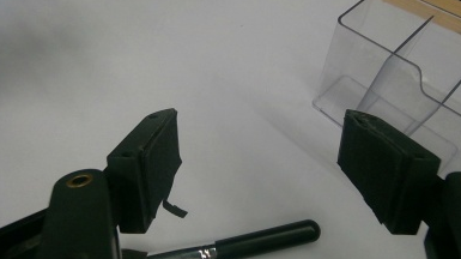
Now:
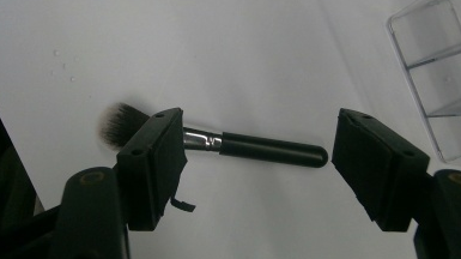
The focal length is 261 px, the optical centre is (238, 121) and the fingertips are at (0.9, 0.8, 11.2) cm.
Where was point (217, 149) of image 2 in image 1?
out of view
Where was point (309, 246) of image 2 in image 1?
out of view
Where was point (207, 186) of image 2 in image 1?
out of view
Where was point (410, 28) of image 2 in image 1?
[330, 101]
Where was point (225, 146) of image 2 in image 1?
[221, 254]
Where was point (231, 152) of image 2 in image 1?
[229, 257]
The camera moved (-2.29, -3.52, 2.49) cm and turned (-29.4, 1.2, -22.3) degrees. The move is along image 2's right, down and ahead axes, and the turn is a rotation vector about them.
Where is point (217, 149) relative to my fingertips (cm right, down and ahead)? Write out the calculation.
Same point in image 1: out of view, so can't triangulate
Depth by eye ≈ 17.9 cm
Right of the camera = (x - centre x) × depth / focal length = (217 - 238) × 17.9 / 261 = -1.4 cm
Down from the camera = (y - centre y) × depth / focal length = (149 - 121) × 17.9 / 261 = 1.9 cm
From the fingertips = (right, down, depth) - fingertips = (-1.4, 1.9, 17.9) - (0.9, 0.8, 11.2) = (-2.3, 1.1, 6.7) cm
Between the fingers? no
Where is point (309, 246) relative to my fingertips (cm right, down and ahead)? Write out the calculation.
Same point in image 1: out of view, so can't triangulate
Depth by eye ≈ 20.1 cm
Right of the camera = (x - centre x) × depth / focal length = (309 - 238) × 20.1 / 261 = 5.5 cm
Down from the camera = (y - centre y) × depth / focal length = (246 - 121) × 20.1 / 261 = 9.6 cm
From the fingertips = (right, down, depth) - fingertips = (5.5, 9.6, 20.1) - (0.9, 0.8, 11.2) = (4.6, 8.8, 8.9) cm
Between the fingers? no
